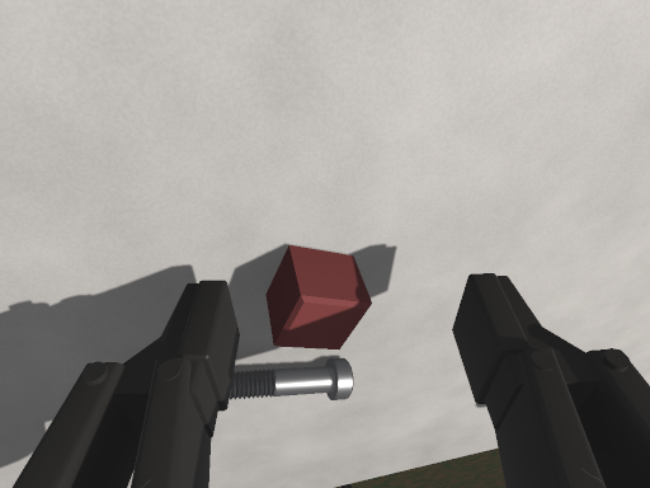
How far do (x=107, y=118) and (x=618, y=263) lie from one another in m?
0.185

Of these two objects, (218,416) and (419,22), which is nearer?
(419,22)

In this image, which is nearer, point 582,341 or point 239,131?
point 239,131

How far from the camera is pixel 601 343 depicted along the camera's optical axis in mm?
212

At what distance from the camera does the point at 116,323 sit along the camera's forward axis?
4.78 inches

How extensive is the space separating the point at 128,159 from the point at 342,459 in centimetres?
21.9

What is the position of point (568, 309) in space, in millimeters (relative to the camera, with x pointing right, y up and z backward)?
(108, -29, -179)

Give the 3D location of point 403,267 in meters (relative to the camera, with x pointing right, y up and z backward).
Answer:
(0.026, -0.008, -0.134)

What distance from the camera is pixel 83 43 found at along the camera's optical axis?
72mm

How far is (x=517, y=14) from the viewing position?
8.6 cm

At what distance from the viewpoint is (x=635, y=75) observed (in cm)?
10.3

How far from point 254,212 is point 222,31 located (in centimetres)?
4.4

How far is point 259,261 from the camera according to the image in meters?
0.117

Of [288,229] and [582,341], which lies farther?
[582,341]

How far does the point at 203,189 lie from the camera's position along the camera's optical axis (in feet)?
0.320

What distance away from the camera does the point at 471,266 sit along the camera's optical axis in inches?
5.58
